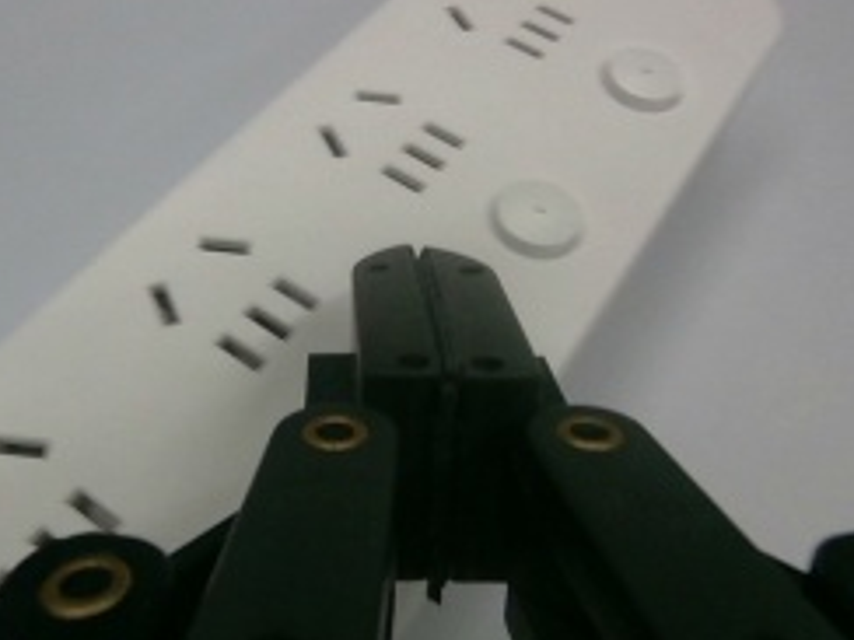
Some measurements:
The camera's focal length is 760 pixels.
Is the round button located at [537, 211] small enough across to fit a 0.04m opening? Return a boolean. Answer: True
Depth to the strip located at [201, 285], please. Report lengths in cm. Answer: 11.6cm
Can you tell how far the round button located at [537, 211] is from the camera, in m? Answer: 0.124m
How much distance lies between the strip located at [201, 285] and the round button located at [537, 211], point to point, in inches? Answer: 2.2in
